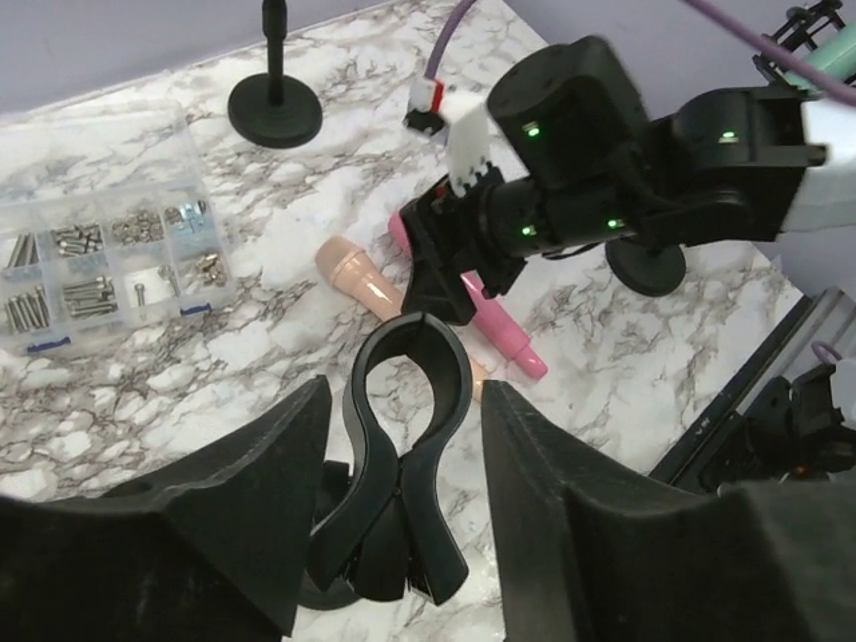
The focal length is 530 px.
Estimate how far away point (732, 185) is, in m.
0.276
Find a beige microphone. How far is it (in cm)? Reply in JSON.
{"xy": [343, 261], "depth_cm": 52.1}
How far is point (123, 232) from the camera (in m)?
0.518
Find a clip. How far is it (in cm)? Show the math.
Location: (384, 541)
Edges: (380, 600), (437, 318)
Size in pixels = √((437 - 380)² + (600 - 318)²) = 288 px
Actual size ≈ 9.8 cm
Distance = focal length · actual size / size in pixels = 530 · 9.8 / 288 = 18.0 cm
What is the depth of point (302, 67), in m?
0.677
